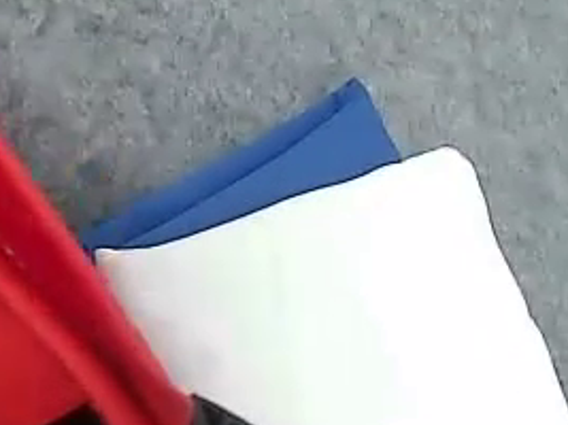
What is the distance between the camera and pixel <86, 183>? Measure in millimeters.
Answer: That's 269 millimetres.
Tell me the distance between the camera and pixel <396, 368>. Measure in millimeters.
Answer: 294 millimetres, roughly.
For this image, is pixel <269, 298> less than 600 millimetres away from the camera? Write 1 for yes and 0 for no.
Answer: 1
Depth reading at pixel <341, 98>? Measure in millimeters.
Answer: Close to 327 millimetres.
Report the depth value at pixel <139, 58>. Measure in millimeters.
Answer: 286 millimetres from the camera.
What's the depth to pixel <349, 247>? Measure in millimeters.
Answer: Depth: 293 millimetres.
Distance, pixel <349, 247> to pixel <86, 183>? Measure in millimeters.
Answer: I'd say 81 millimetres.
